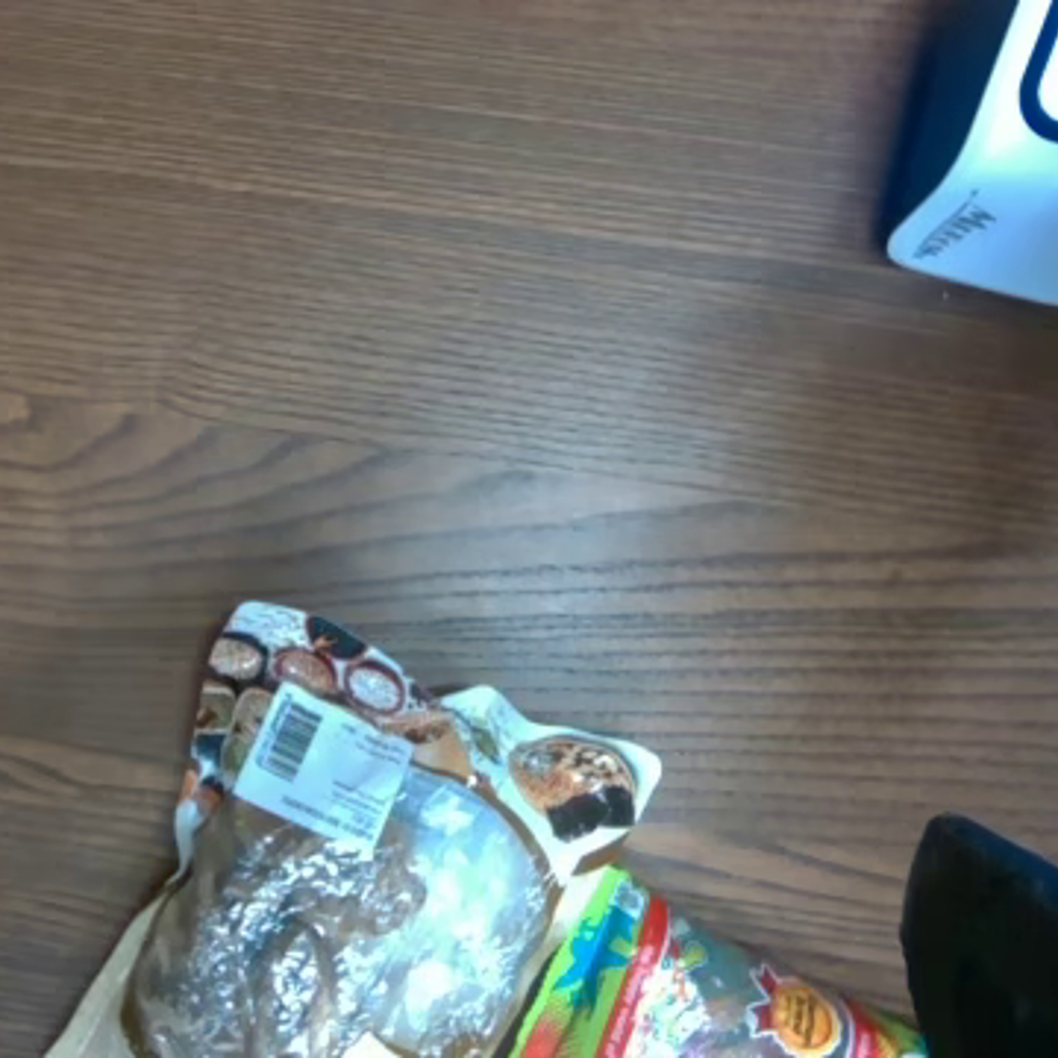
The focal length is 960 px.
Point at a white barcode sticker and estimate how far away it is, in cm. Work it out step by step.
Pixel: (321, 774)
Endpoints: (256, 736), (392, 798)
Size in pixels = √((392 − 256)² + (798 − 736)²) = 149 px
Actual size ≈ 4.8 cm
Distance = focal length × actual size ÷ size in pixels = 960 × 4.8 ÷ 149 = 30.9 cm
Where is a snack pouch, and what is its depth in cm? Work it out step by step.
Pixel: (407, 821)
Endpoints: (177, 834), (534, 977)
Size in pixels = √((534 − 177)² + (977 − 834)²) = 385 px
Actual size ≈ 12.6 cm
Distance = focal length × actual size ÷ size in pixels = 960 × 12.6 ÷ 385 = 31.4 cm
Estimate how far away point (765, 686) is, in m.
0.345
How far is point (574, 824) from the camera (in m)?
0.314
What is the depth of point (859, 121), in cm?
36.5
